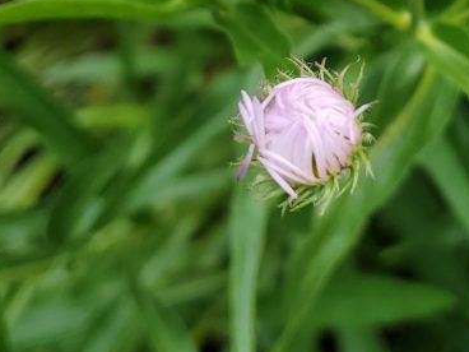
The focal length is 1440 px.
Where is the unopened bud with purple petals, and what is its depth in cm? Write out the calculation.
Position in the image: (303, 135)
Opposite edges: (287, 207), (320, 66)
Size in pixels = √((320 − 287)² + (207 − 66)²) = 145 px
Physical size ≈ 1.4 cm
Distance = focal length × physical size ÷ size in pixels = 1440 × 1.4 ÷ 145 = 13.9 cm
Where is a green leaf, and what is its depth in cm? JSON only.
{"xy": [363, 199], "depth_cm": 17.0}
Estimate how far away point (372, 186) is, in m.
0.170
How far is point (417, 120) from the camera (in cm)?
16.9
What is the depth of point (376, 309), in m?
0.201
